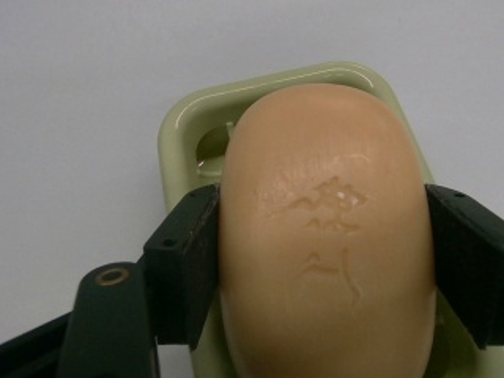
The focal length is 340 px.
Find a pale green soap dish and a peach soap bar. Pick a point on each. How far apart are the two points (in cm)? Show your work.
Pale green soap dish: at (202, 118), depth ~ 12.2 cm
Peach soap bar: at (326, 276), depth ~ 7.4 cm
Difference in the image plane ~ 5.9 cm
Depth difference = 12.2 - 7.4 = 4.8 cm
Straight-line distance = sqrt(difference in the image plane**2 + depth difference**2) = sqrt(5.9**2 + 4.8**2) = 7.6 cm
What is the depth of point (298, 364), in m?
0.073
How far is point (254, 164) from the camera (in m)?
0.082
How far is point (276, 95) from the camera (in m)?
0.092
